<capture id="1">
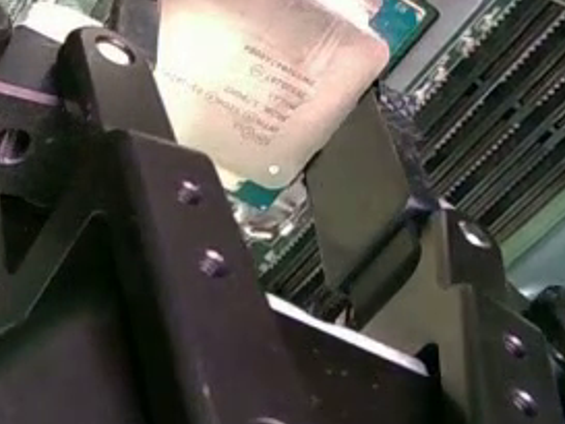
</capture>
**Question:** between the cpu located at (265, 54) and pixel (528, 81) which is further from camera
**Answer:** pixel (528, 81)

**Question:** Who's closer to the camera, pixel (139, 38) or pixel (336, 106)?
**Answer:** pixel (139, 38)

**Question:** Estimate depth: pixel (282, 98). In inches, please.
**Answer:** 6 inches

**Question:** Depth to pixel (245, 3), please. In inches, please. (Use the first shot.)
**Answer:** 5 inches

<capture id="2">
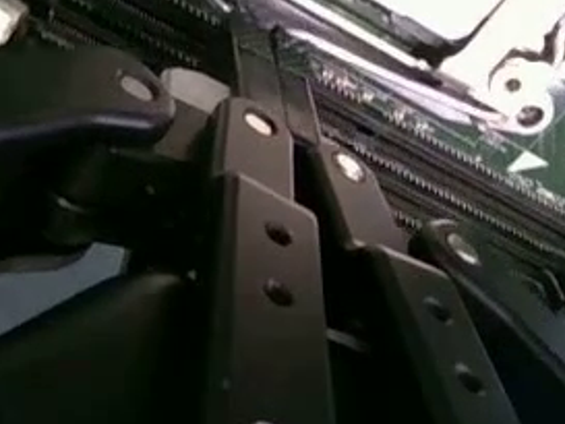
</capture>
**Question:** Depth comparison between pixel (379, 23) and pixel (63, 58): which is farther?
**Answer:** pixel (379, 23)

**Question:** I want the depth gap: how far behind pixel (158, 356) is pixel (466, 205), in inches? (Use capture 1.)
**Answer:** 5 inches

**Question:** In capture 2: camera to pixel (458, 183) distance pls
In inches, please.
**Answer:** 7 inches

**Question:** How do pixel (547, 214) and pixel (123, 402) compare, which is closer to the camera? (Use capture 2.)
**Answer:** pixel (123, 402)

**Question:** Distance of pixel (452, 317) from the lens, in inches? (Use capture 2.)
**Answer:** 4 inches

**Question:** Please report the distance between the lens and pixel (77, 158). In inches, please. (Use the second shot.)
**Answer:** 4 inches

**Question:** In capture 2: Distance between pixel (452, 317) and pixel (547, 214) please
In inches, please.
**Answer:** 4 inches

